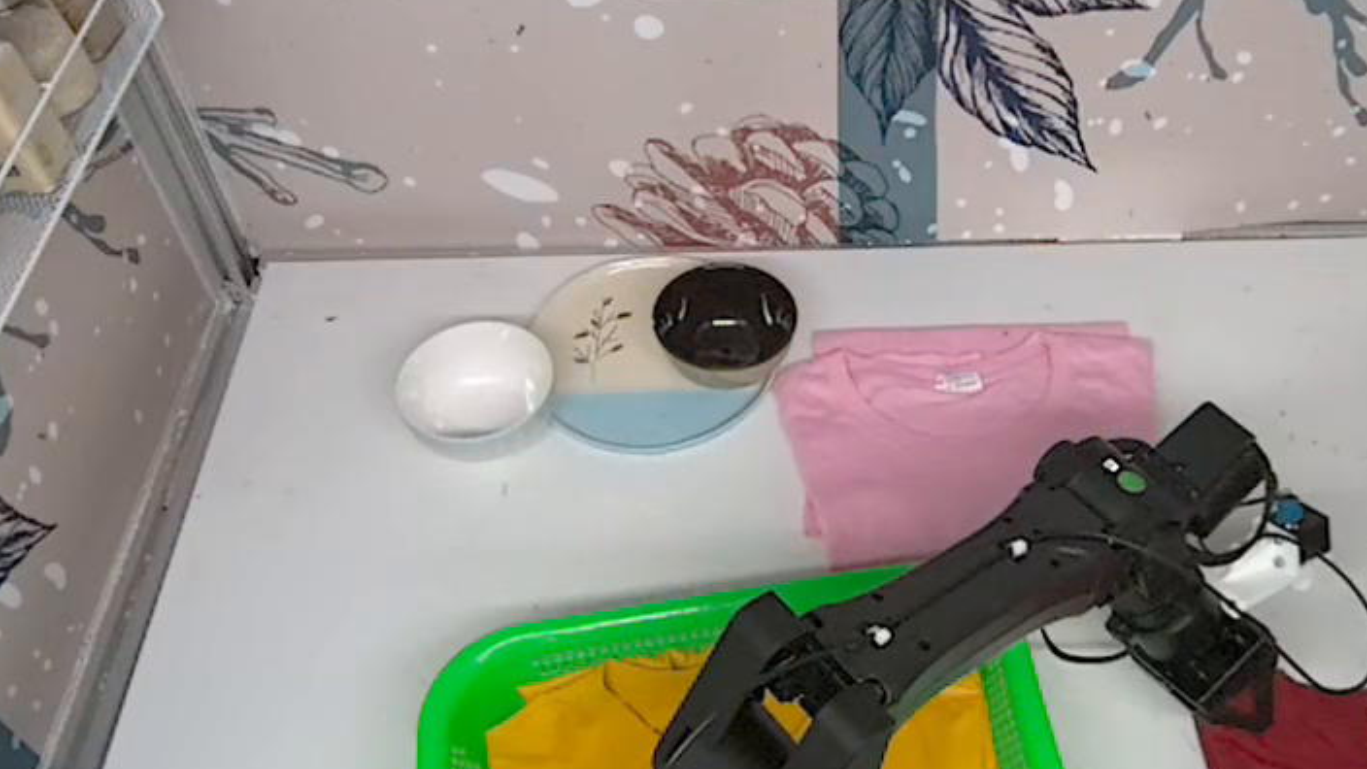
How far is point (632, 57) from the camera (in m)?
1.145
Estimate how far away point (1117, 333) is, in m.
1.175
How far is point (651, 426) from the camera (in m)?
1.102
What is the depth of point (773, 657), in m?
0.651
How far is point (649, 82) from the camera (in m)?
1.156
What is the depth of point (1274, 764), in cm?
91.5
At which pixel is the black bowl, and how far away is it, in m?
(725, 321), 1.144 m
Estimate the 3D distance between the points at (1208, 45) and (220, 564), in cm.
87.9
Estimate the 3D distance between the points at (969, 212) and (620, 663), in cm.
55.0
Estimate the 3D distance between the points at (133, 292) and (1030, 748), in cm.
79.9
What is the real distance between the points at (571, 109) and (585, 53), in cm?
6.2
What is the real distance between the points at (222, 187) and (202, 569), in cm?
35.4
